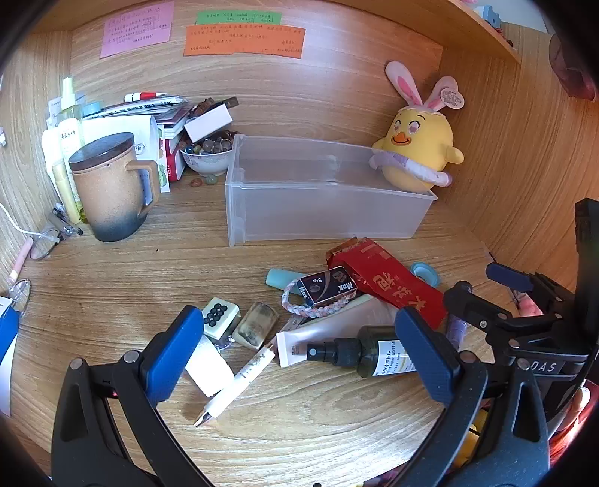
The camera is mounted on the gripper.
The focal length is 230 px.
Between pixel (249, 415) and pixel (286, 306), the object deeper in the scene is pixel (286, 306).
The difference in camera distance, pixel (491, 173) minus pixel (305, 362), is 13 cm.
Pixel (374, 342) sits 14 cm from the camera.
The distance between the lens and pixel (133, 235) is 24 cm.
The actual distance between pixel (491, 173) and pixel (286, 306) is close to 42 cm.
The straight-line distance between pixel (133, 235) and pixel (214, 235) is 11 cm.
